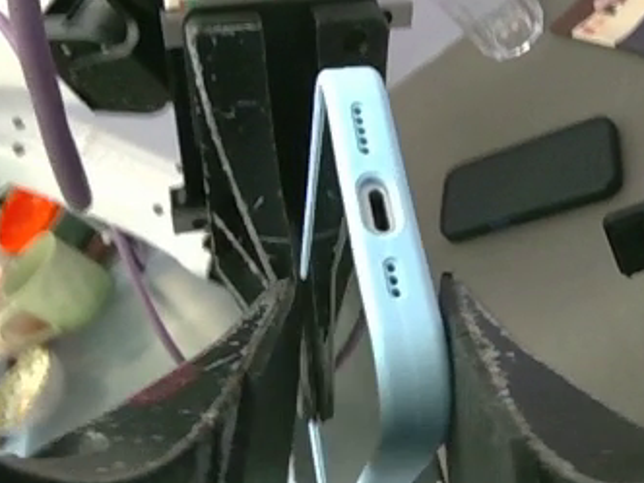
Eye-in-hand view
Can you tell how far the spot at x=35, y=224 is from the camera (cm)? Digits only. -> 100.6
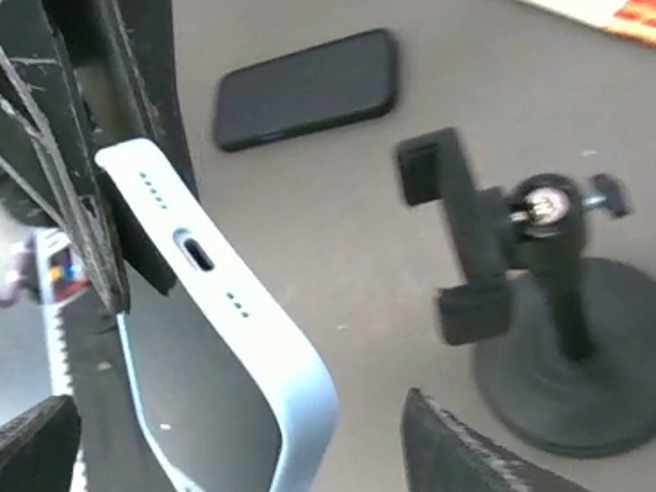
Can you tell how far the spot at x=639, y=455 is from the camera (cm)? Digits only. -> 36.4
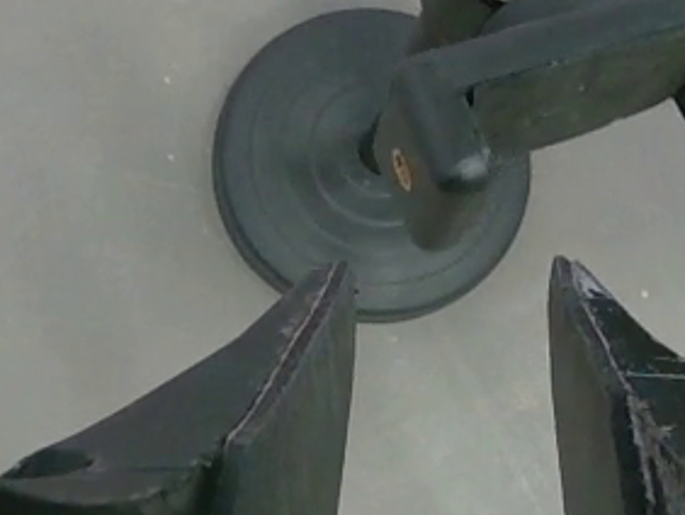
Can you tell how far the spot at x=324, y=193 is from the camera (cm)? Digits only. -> 33.0
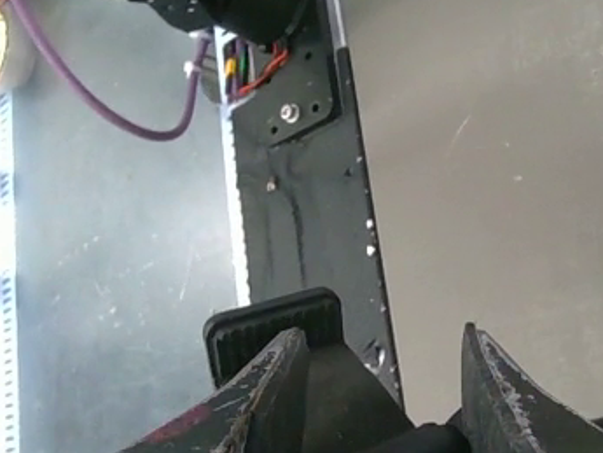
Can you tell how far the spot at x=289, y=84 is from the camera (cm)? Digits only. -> 49.4
